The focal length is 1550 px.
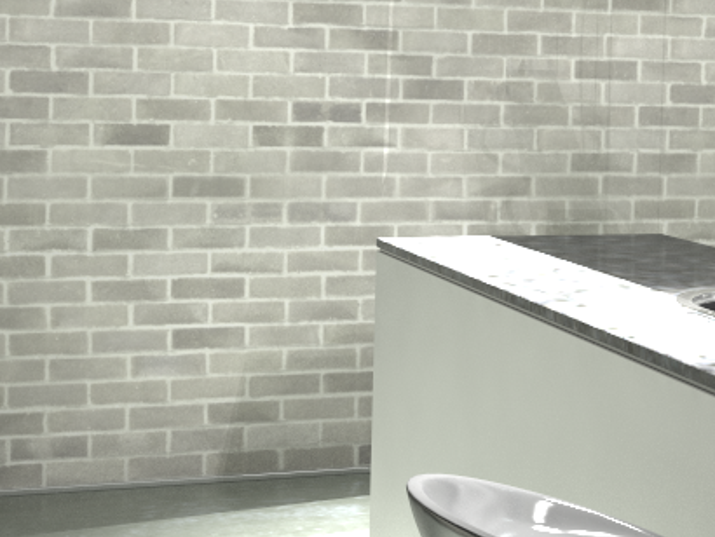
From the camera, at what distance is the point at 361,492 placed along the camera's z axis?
5.39 metres

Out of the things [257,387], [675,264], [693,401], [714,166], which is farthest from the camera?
[714,166]

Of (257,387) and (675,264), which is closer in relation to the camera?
(675,264)

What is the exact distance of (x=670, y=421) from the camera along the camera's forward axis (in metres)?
2.72

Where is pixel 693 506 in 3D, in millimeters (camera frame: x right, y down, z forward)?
(571, 403, 2656)

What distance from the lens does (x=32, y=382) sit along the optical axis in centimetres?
527

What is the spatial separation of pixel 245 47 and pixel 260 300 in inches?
34.8

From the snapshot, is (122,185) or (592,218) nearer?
(122,185)

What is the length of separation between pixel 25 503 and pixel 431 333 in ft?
6.22

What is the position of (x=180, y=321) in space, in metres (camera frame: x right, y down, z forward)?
(-0.61, 0.18, 5.39)

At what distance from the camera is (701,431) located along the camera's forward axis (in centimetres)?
262

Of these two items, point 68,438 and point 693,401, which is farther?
point 68,438

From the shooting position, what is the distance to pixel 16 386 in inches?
207

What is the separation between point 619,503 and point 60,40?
2.92 metres

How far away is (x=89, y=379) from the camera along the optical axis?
17.5ft

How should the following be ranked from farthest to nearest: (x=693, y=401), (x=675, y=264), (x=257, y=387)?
(x=257, y=387)
(x=675, y=264)
(x=693, y=401)

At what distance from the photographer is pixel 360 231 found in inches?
218

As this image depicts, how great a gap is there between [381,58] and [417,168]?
16.5 inches

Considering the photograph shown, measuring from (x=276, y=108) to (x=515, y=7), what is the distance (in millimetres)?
965

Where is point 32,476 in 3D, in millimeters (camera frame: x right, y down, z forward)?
(-1087, 691, 5323)

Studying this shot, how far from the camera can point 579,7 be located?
5.65 meters

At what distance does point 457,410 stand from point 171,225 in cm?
186

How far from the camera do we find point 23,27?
5.10 meters
